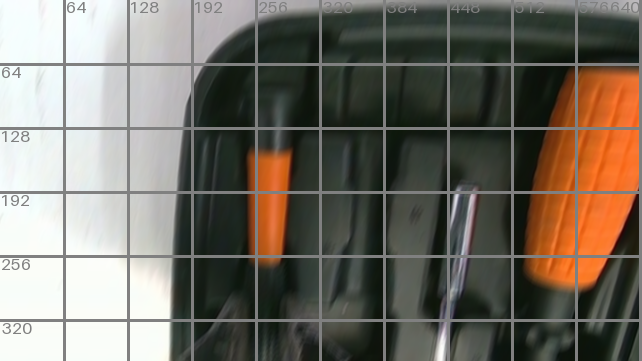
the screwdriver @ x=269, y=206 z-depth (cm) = 13
